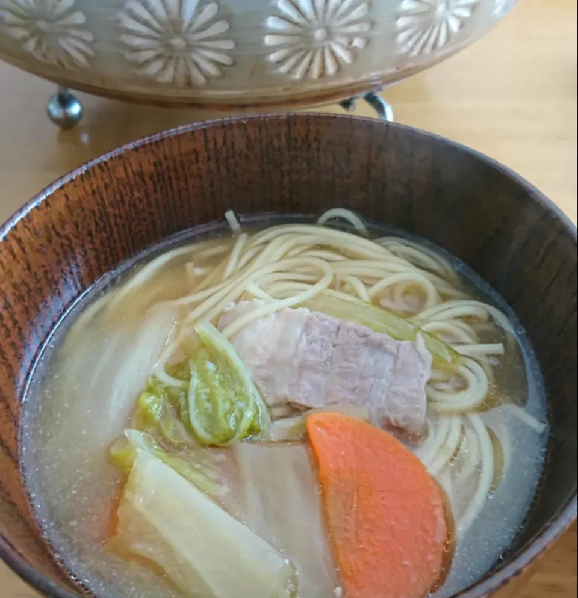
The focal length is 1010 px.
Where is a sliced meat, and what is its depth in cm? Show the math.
Location: (334, 364)
Edges: (218, 326), (424, 393)
Span in pixels = √((424 − 218)² + (393 − 326)²) = 217 px
Physical span ≈ 4.2 cm
Depth = focal length × physical span ÷ span in pixels = 1010 × 4.2 ÷ 217 = 19.5 cm
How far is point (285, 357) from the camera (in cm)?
19.8
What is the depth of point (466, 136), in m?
0.253
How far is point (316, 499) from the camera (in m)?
0.180
